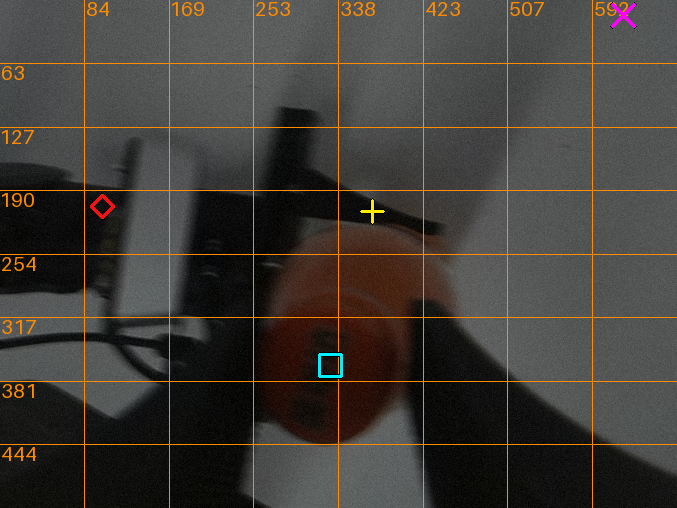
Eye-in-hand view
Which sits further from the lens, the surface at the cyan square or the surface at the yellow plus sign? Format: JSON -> {"answer": "surface at the yellow plus sign"}
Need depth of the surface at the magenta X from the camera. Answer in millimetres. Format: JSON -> {"answer_mm": 291}
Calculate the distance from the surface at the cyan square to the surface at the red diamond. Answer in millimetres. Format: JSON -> {"answer_mm": 197}
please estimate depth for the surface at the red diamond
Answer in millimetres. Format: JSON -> {"answer_mm": 259}
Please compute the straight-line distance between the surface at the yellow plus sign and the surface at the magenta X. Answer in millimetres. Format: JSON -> {"answer_mm": 185}
